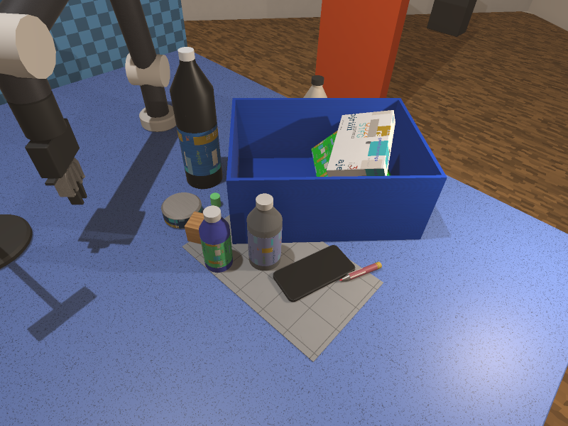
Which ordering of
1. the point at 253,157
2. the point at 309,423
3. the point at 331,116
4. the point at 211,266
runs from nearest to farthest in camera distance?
the point at 309,423 < the point at 211,266 < the point at 331,116 < the point at 253,157

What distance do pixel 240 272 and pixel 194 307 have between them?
4.25 inches

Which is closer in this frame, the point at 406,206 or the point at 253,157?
the point at 406,206

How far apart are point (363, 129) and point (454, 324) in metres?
0.414

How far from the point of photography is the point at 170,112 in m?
1.077

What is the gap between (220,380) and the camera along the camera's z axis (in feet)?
1.900

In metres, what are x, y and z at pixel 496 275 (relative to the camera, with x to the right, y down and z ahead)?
(0.422, 0.123, 0.742)

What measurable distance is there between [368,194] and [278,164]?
332 millimetres

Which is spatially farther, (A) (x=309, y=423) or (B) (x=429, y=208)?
(B) (x=429, y=208)

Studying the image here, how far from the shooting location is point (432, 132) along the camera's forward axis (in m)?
2.233

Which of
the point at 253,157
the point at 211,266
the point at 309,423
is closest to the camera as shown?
the point at 309,423

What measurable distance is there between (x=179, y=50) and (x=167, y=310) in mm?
484

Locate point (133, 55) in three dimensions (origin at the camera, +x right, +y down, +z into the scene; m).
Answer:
(-0.369, -0.388, 0.920)

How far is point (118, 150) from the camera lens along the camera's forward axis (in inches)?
39.29

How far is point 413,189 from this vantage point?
69.7 cm

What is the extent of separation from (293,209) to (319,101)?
31.1 cm

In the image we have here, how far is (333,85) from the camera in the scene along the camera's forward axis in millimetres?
2213

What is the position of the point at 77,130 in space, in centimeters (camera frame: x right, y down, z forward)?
(-58.6, -23.4, 105.9)

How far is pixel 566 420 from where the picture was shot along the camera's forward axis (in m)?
1.113

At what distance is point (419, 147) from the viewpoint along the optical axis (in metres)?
0.778

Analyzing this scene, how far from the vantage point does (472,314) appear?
2.219 ft

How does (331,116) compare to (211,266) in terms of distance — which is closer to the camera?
(211,266)

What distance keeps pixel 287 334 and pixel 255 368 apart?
2.98 inches
